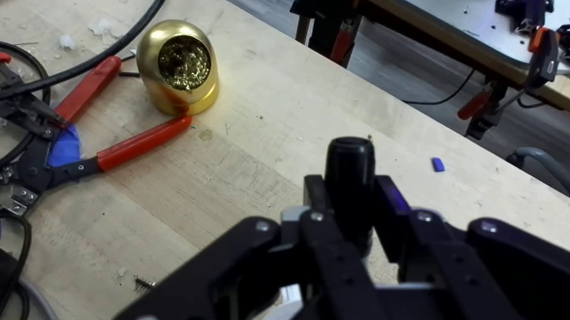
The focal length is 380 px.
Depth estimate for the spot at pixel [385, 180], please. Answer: 6.3 inches.
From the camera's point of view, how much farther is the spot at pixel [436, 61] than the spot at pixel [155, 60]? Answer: 50.2 inches.
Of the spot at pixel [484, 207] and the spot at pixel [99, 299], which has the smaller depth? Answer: The spot at pixel [99, 299].
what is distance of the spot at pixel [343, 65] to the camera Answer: 28.7 inches.
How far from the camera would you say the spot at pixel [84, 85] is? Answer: 13.7 inches.
